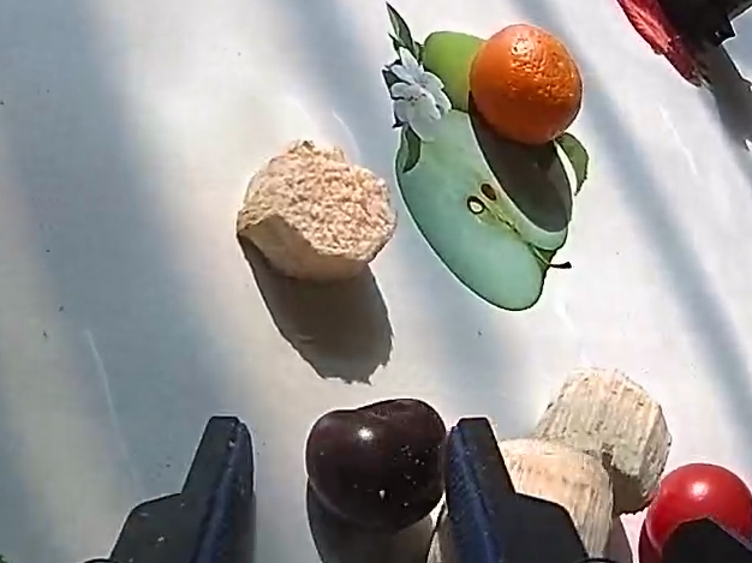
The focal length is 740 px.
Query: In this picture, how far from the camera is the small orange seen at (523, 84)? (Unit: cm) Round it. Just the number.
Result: 19
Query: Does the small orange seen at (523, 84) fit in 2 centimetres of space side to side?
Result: no
